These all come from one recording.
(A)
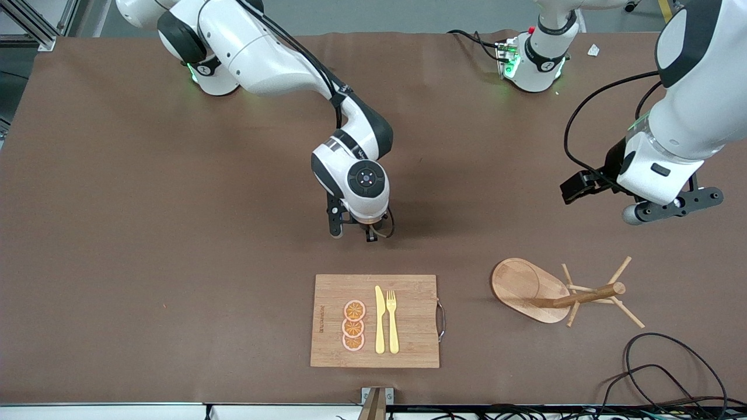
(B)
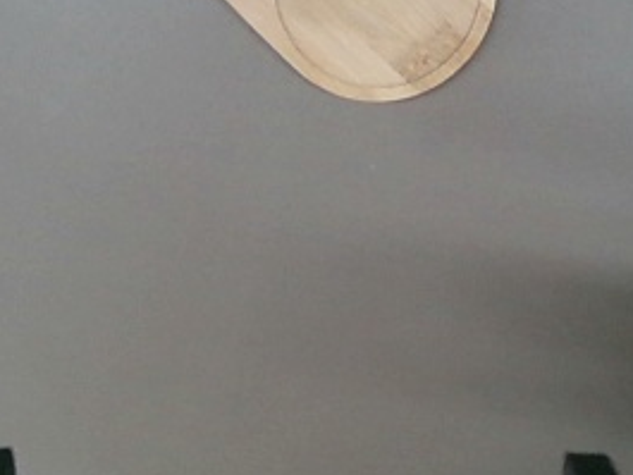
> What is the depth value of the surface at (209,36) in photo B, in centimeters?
54.4 cm
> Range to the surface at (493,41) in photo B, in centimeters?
53.8 cm
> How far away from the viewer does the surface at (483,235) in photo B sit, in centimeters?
56.8 cm
